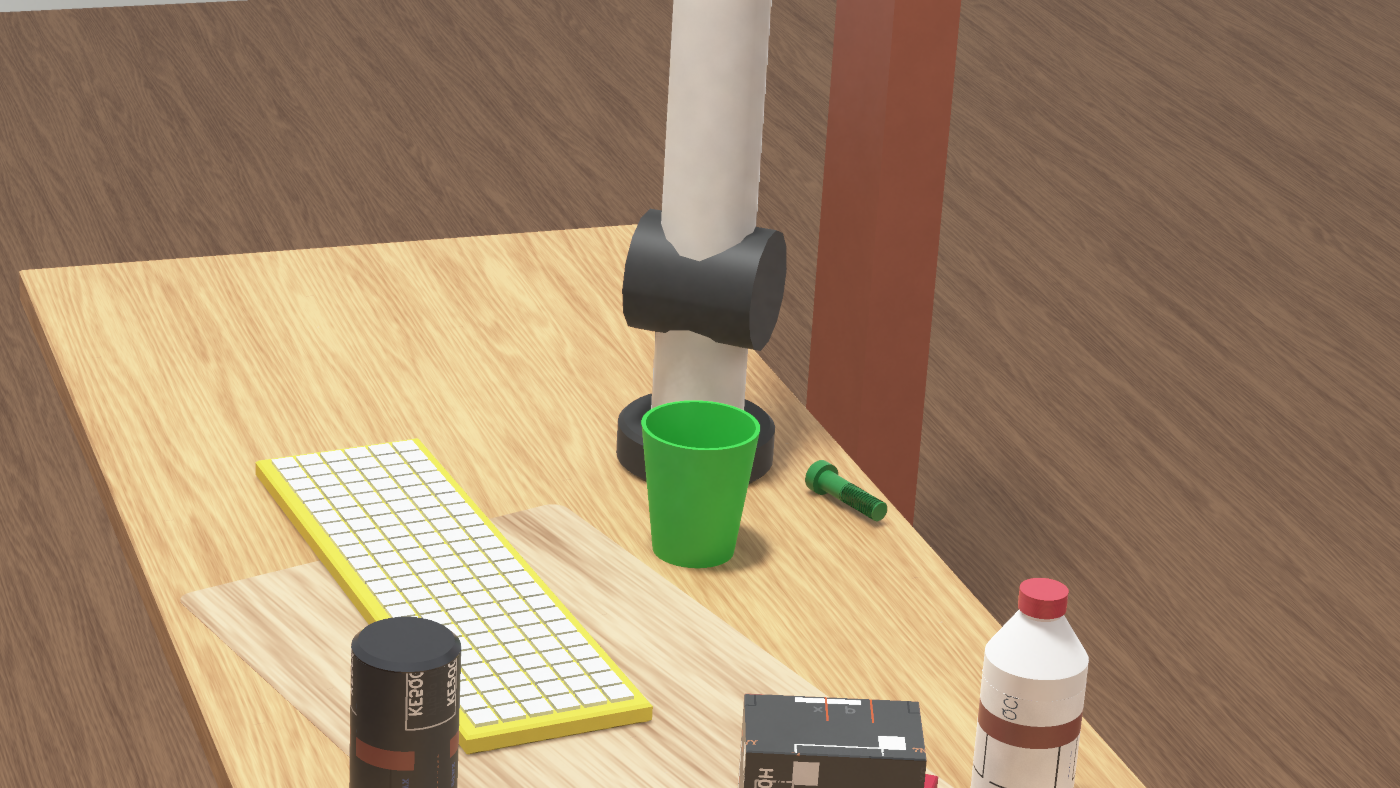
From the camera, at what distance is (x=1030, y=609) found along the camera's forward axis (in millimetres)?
1962

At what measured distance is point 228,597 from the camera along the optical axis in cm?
222.0

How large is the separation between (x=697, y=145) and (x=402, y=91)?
376.1 cm

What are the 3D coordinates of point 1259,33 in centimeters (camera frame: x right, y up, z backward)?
(116.5, 75.0, -667.2)

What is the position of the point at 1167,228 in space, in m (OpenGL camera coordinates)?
(0.815, 0.288, -5.586)

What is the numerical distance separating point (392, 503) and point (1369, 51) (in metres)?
4.627

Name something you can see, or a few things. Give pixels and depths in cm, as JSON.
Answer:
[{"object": "keyboard", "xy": [457, 581], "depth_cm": 222.8}, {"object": "cup", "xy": [697, 479], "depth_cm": 226.1}]

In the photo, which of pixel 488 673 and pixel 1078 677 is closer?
pixel 1078 677

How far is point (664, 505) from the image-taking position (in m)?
2.283

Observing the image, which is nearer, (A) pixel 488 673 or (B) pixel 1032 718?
(B) pixel 1032 718

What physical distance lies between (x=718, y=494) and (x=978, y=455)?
2.440m

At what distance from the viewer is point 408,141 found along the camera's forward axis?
18.953ft

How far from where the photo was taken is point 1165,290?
5.317 meters

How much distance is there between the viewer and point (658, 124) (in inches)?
233.76

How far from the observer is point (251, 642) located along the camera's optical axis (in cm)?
216.3

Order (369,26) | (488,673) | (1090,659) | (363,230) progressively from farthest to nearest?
(369,26)
(363,230)
(1090,659)
(488,673)

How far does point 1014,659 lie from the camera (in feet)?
6.447

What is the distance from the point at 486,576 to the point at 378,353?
0.432 meters
